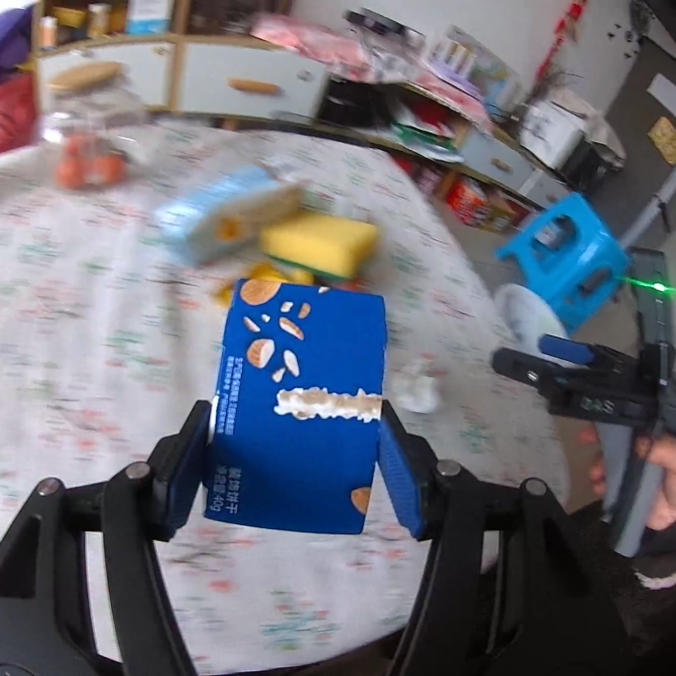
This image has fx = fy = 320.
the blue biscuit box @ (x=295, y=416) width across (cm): 5.6
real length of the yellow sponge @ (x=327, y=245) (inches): 3.8
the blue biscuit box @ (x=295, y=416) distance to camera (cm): 10.2
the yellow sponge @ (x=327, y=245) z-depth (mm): 237
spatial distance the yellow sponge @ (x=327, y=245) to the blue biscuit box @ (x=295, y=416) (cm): 16.5
